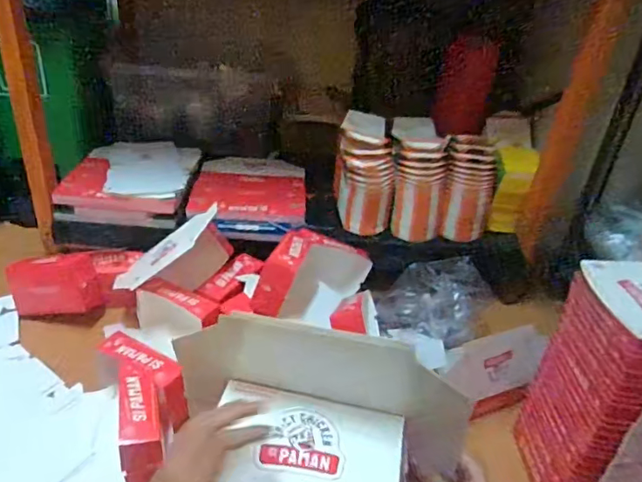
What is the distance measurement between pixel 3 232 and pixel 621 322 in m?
1.596

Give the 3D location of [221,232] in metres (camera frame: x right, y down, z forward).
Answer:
(-0.225, -0.018, 1.145)

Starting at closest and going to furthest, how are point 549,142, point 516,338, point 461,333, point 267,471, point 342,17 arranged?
point 267,471 → point 516,338 → point 461,333 → point 549,142 → point 342,17

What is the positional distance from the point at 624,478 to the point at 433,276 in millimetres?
551

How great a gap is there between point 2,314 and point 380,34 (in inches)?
45.96

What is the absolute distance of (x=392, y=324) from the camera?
1102mm

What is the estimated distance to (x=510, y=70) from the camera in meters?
1.234

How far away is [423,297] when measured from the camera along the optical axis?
1.128 metres

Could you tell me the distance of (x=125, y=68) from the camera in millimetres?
1404

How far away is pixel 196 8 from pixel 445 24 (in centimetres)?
66.3

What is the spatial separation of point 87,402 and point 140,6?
101.7cm

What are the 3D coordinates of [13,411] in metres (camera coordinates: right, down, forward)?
(-0.567, 0.315, 0.918)

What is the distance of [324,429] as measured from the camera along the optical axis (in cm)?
46.4

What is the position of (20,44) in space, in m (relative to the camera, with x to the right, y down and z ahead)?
(-0.614, -0.402, 1.017)

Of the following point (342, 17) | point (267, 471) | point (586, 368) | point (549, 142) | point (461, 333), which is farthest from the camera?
point (342, 17)

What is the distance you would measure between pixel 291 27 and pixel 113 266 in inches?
32.33

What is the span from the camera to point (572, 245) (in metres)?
1.153

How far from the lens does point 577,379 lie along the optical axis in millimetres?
778

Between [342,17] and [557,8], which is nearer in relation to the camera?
[557,8]

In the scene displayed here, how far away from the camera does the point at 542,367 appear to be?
895mm

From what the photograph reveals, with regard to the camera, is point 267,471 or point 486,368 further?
point 486,368

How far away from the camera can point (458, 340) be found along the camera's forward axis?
1058 mm

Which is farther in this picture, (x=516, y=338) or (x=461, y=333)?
(x=461, y=333)
